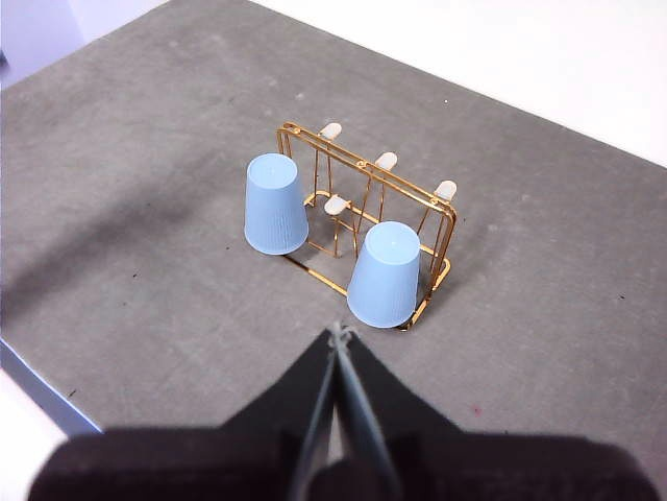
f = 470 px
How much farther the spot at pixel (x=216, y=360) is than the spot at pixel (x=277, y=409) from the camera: 46.4 cm.
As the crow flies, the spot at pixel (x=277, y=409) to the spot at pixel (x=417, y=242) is 39.9 cm.
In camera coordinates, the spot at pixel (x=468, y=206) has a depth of 69.6 cm.
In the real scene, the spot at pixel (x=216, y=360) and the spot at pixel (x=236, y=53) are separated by 61.3 cm, point to point.
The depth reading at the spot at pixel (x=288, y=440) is 6.3 cm.
